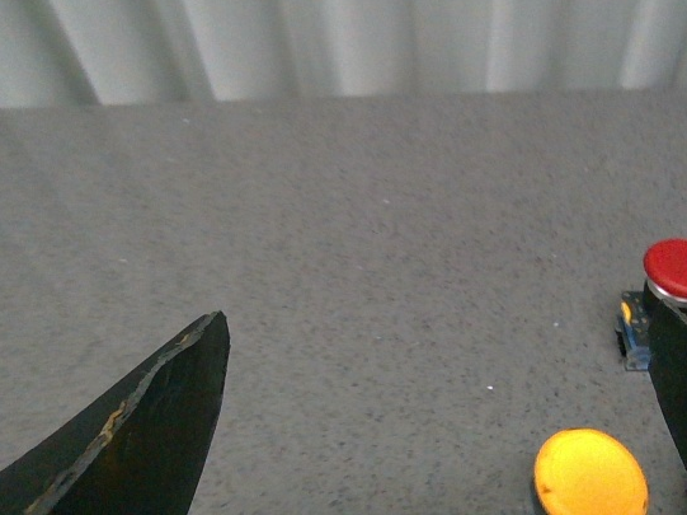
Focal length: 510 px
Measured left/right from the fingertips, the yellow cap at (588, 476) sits 66 millimetres to the right.
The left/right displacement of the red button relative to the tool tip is 141 millimetres to the right.
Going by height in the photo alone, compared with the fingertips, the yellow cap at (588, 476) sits lower.
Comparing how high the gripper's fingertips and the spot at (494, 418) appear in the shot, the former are higher.
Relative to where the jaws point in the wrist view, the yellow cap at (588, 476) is 104 millimetres down.
